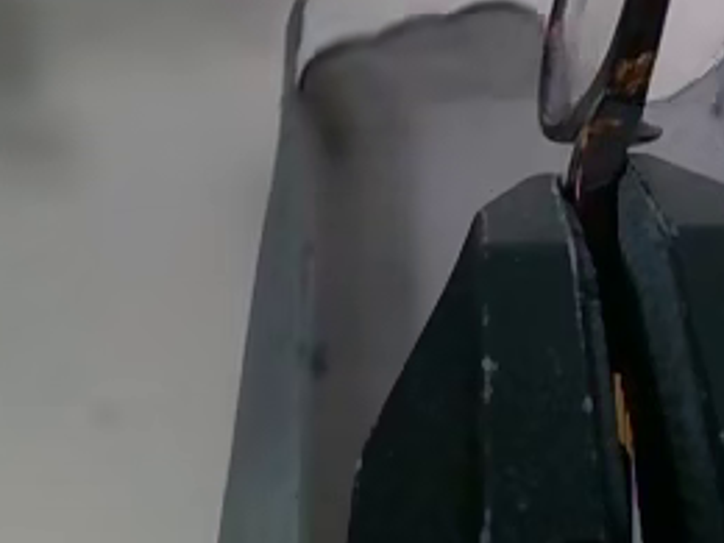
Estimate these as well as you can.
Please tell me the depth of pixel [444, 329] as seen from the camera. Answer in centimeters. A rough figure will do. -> The depth of pixel [444, 329] is 7 centimeters.
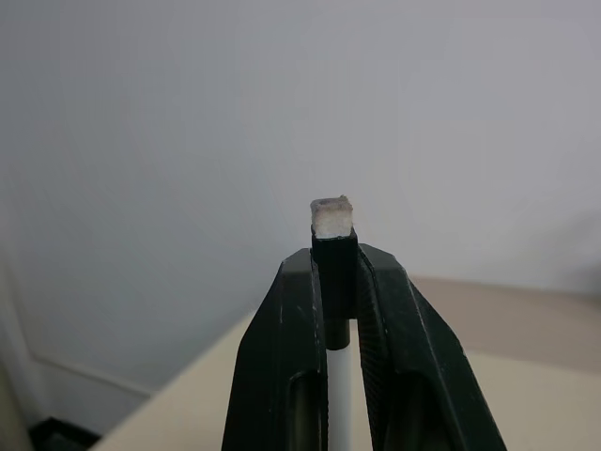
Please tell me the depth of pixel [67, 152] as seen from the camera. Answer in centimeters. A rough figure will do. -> The depth of pixel [67, 152] is 82 centimeters.
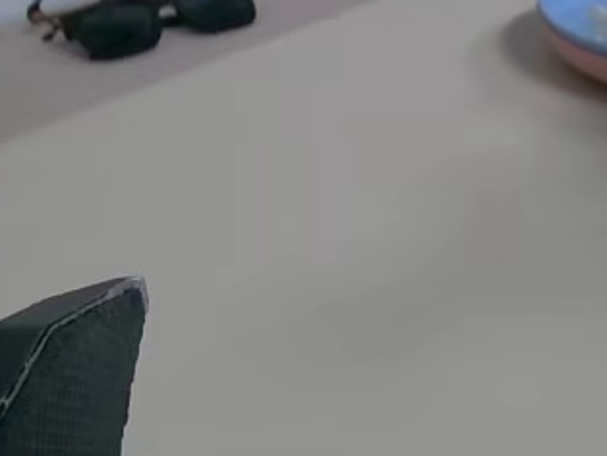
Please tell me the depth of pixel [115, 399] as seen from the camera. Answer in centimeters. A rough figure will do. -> The depth of pixel [115, 399] is 9 centimeters.
